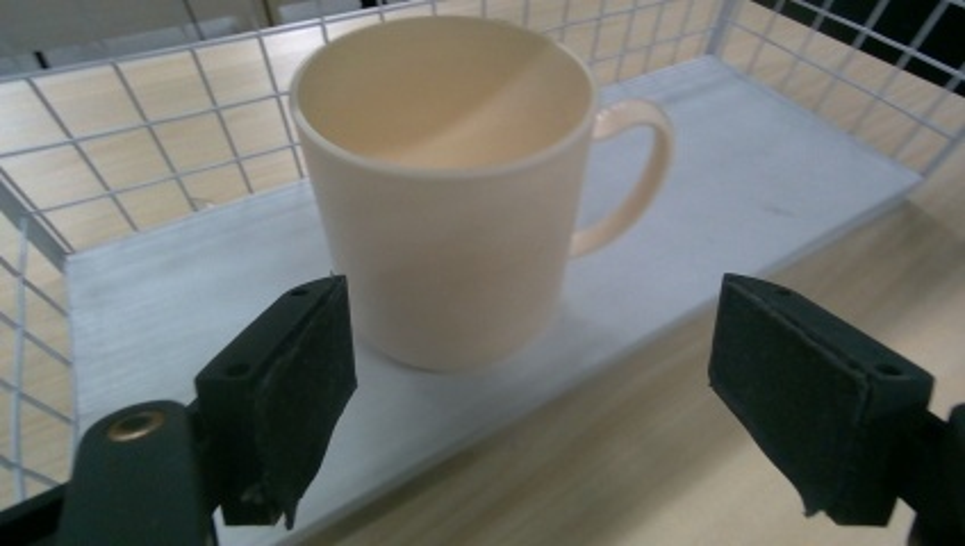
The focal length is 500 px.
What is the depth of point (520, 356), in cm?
18.3
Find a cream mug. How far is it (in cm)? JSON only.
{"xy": [447, 119], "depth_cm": 17.4}
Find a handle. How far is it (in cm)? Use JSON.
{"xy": [631, 114], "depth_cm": 14.4}
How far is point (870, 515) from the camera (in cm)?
6.8
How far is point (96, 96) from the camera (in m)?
0.31
